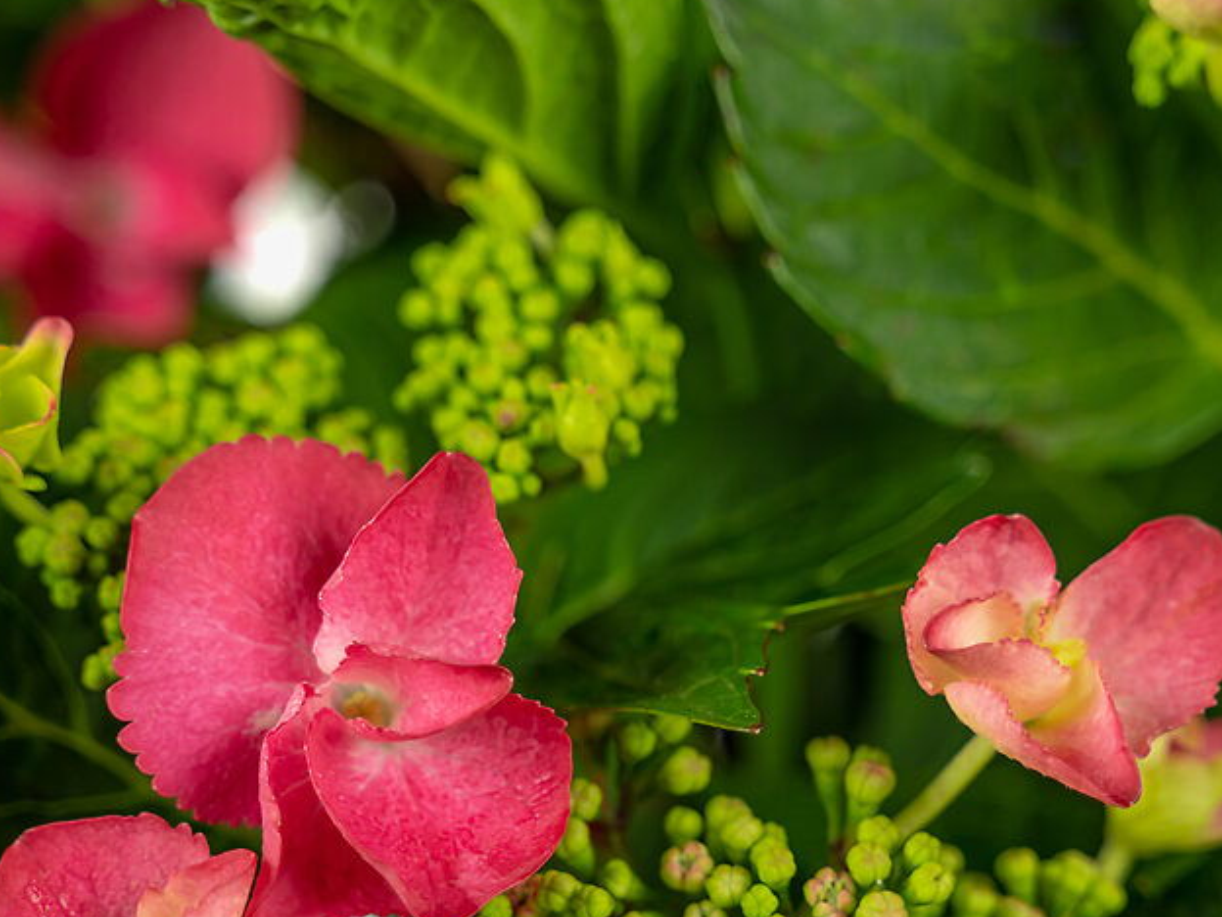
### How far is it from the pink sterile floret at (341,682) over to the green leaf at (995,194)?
Just about 4 in.

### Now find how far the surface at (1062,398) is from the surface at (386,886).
Estimated: 4 in.

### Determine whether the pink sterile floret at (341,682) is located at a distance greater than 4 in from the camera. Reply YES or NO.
YES

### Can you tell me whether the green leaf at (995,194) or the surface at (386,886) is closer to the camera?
That would be the surface at (386,886).

